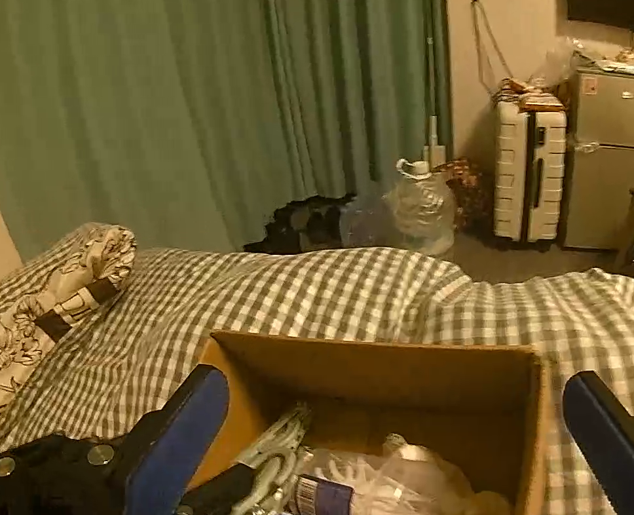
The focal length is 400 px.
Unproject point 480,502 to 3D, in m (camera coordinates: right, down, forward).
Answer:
(0.090, 0.147, 0.194)

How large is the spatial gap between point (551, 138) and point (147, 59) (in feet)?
4.793

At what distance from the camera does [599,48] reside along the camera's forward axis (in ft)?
4.193

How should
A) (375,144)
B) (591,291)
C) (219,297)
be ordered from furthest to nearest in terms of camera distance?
(375,144) > (219,297) > (591,291)

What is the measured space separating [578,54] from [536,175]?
0.580 m

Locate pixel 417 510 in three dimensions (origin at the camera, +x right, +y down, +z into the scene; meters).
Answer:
(0.050, 0.144, 0.191)

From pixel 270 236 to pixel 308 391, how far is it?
1715 mm

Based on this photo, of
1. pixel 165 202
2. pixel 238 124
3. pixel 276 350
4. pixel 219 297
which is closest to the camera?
pixel 276 350

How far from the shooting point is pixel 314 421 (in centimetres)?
29.3

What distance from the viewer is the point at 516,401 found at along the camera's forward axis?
205 millimetres

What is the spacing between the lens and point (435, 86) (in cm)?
176.7

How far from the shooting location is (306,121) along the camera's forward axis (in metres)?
2.081

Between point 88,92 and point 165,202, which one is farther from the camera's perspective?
point 165,202

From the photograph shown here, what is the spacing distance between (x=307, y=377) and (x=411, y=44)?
1859 mm

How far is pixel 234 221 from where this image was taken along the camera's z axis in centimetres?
177.4

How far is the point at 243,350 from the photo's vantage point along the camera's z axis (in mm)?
261

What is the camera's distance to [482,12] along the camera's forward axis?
1454 mm

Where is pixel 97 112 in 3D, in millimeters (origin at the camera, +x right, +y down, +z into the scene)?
(-675, -416, 1025)

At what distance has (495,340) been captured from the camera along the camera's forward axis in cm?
27.8

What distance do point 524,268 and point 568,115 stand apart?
0.649 m

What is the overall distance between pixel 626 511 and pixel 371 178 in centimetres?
214.3

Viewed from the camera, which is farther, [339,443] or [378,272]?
[378,272]

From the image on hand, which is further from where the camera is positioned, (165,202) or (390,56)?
(390,56)
